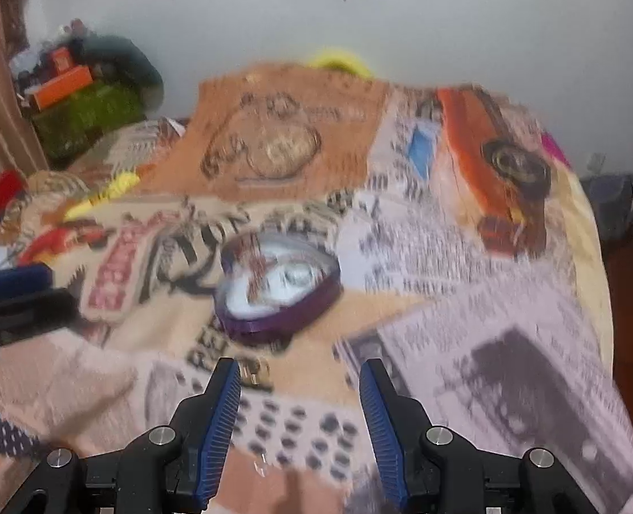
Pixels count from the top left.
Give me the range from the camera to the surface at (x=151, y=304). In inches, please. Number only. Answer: 11.1
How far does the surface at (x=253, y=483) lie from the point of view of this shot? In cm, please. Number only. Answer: 17.0
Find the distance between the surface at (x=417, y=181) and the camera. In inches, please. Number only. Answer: 19.1
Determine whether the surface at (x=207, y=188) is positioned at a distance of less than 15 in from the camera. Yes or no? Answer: no
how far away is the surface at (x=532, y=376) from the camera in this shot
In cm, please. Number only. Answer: 20.9
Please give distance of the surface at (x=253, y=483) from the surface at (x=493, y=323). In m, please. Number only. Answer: 0.212
